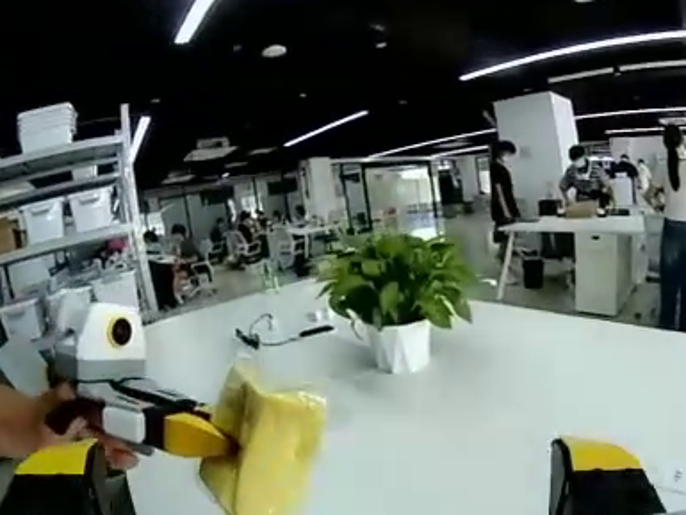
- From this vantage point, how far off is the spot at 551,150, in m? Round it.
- 4.6 m
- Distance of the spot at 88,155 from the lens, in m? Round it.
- 2.0 m
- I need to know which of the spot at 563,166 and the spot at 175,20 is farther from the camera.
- the spot at 563,166
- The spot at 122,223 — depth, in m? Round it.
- 1.9 m
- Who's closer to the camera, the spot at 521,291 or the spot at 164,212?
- the spot at 521,291
